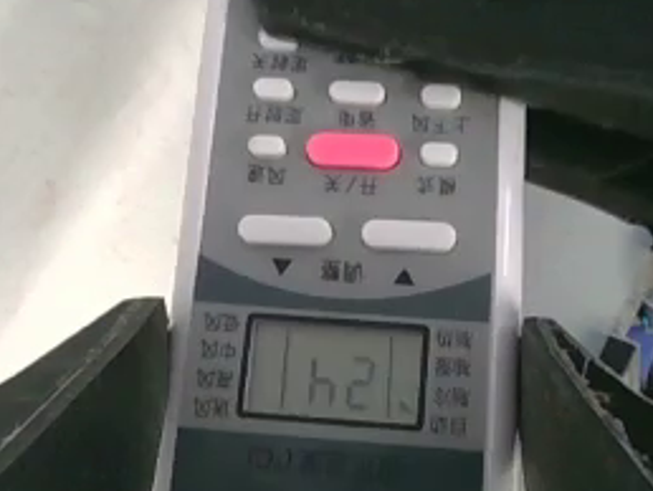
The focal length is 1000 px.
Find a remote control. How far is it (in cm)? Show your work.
Pixel: (337, 444)
Opposite edges: (186, 195), (520, 203)
Apparent size = √((520 − 186)² + (203 − 195)²) = 334 px
Real size ≈ 5.1 cm
Distance = focal length × real size / apparent size = 1000 × 5.1 / 334 = 15.3 cm
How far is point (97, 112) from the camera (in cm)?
23.1
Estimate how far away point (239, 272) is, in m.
0.15
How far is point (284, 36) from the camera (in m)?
0.16
